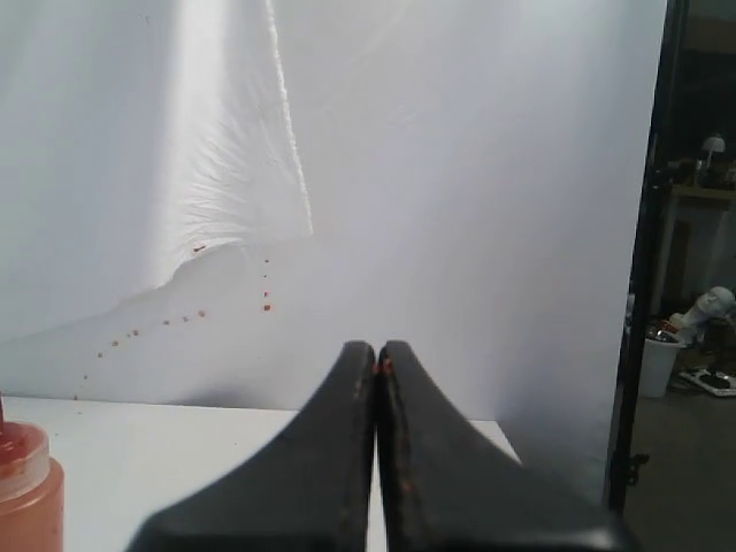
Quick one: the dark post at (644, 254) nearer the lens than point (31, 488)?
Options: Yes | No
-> No
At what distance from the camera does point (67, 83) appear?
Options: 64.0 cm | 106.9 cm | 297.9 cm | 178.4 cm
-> 64.0 cm
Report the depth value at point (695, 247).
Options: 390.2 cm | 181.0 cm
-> 390.2 cm
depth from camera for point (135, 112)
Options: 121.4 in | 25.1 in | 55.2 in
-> 25.1 in
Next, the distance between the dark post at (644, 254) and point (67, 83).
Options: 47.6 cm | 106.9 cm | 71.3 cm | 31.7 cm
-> 71.3 cm
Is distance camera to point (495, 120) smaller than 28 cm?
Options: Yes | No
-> No
